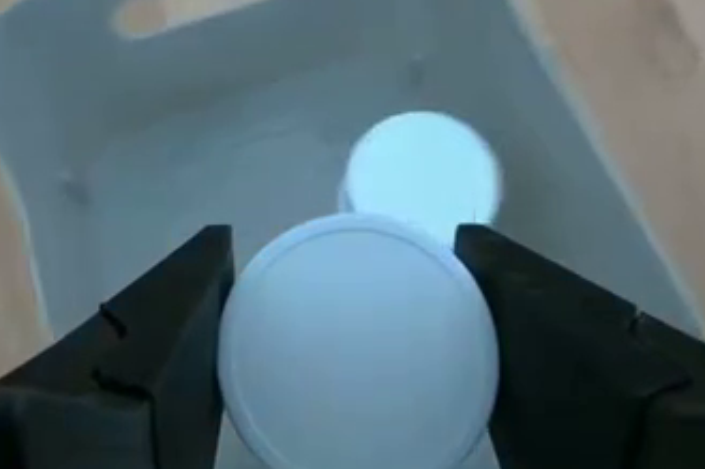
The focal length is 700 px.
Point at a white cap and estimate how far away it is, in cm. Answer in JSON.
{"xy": [358, 348], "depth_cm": 8.4}
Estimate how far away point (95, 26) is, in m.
0.194
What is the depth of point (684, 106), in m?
0.243
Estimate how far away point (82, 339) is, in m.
0.067
